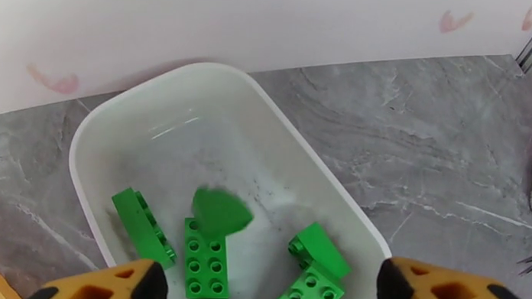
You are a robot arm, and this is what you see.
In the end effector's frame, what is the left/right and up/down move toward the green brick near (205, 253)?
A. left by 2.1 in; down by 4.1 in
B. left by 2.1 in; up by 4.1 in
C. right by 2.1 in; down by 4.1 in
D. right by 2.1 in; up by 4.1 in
A
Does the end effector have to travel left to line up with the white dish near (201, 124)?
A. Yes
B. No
A
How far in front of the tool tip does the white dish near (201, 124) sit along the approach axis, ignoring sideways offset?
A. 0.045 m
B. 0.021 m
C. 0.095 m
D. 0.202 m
D
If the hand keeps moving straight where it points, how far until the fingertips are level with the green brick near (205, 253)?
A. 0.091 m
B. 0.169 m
A
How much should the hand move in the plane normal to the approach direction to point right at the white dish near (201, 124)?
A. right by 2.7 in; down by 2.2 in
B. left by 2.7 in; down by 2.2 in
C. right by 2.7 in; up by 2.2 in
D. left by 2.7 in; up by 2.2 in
B
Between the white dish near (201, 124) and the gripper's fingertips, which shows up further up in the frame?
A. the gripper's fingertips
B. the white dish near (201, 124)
B
